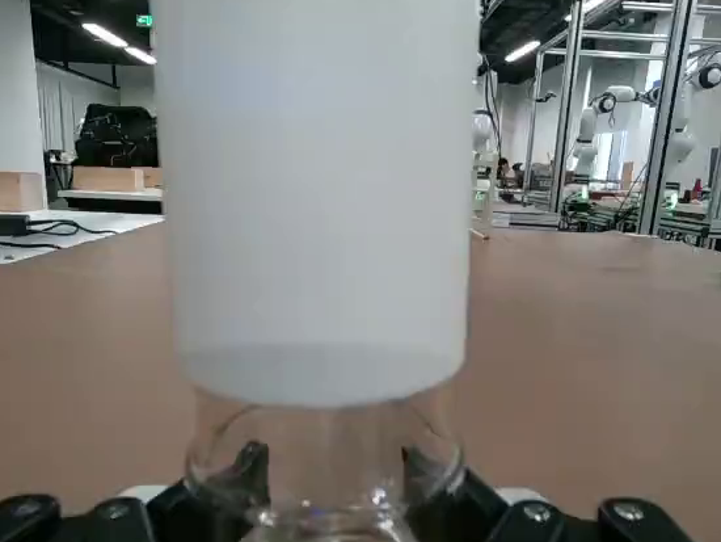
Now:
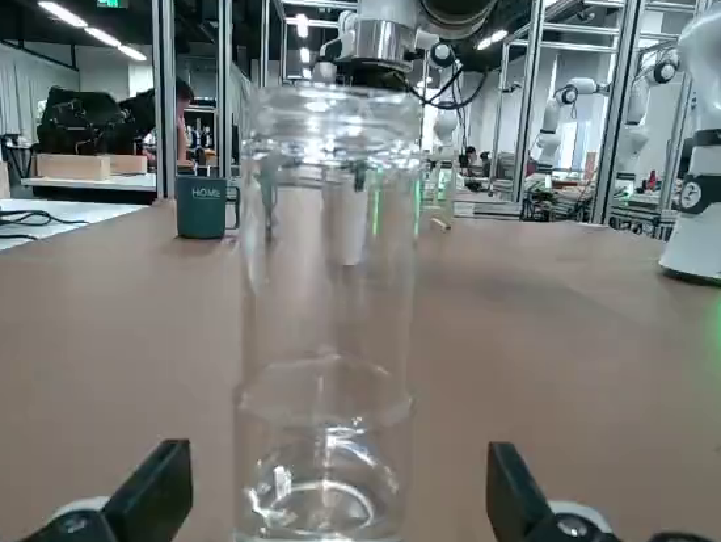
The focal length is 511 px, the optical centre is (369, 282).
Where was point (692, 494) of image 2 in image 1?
out of view
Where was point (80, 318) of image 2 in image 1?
[91, 333]
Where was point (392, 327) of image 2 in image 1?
moved
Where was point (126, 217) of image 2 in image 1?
[152, 227]
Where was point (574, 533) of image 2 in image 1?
on the gripper
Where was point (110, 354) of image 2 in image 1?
[118, 376]
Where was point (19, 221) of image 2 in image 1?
[47, 230]
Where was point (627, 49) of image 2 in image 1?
[677, 52]
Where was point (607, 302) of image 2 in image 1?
[675, 319]
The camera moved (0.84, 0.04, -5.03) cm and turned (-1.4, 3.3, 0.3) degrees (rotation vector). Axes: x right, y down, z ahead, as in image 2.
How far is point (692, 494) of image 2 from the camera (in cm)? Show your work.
Same point in image 1: out of view, so can't triangulate
Estimated depth ≈ 24.2 cm
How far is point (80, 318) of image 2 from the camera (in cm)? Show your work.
Same point in image 1: (91, 333)
Lens distortion: small
Corrected for the turn = (91, 333) rotated by (1.4, -3.3, -0.3) degrees = (53, 324)
Disparity in x = 53 - 80 = -27 px
Pixels from centre = 53 - 369 = -316 px
Depth = (focal length · move right - pixels from centre · move ahead) / disparity = (511 · 0.84 - (-316) · (-5.03)) / (-27) = (429.24 - 1589.48) / (-27) = -1160.24 / (-27) = 43.0 cm
